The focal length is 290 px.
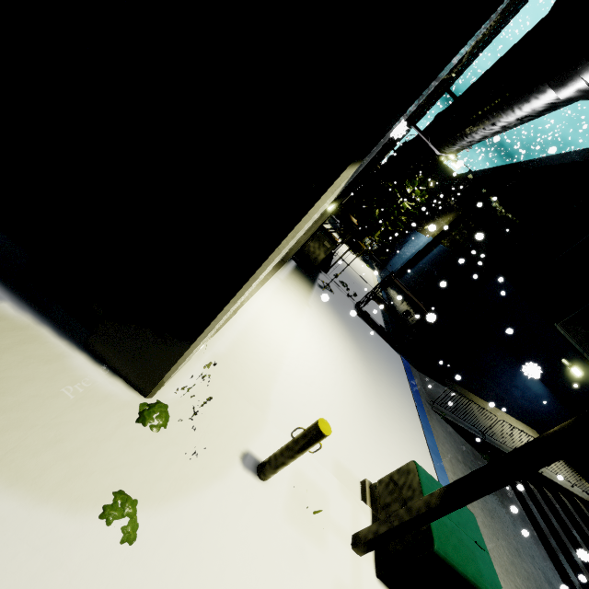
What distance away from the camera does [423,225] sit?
2755 cm

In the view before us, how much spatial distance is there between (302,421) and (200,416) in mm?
2161

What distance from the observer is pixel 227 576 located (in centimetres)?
274

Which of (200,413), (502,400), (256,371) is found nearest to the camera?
(200,413)

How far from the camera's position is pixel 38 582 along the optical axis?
200cm

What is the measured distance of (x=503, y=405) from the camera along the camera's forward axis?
13797mm

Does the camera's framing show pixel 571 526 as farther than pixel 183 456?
Yes

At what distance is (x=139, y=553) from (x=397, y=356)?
11.5 m

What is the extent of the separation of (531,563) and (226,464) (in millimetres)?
9251

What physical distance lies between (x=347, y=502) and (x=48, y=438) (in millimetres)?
3958

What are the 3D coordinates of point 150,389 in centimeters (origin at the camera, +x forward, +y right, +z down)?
(335, -164, 108)

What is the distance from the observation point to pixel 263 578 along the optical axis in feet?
9.65

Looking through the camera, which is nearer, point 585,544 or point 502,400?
point 585,544

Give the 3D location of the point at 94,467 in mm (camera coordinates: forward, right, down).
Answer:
(2635, -1791, 1552)

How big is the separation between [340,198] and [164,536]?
9.41 m

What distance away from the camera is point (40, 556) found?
2076 millimetres

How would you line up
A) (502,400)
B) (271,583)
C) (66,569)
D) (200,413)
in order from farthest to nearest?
(502,400) → (200,413) → (271,583) → (66,569)

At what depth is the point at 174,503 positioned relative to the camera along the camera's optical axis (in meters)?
2.86

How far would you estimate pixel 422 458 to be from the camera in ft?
24.6

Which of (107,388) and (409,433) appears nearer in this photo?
(107,388)

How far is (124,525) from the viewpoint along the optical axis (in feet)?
8.05

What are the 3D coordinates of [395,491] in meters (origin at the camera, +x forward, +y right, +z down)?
(4.57, 1.56, 3.06)

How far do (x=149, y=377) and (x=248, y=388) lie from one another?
76.1 inches
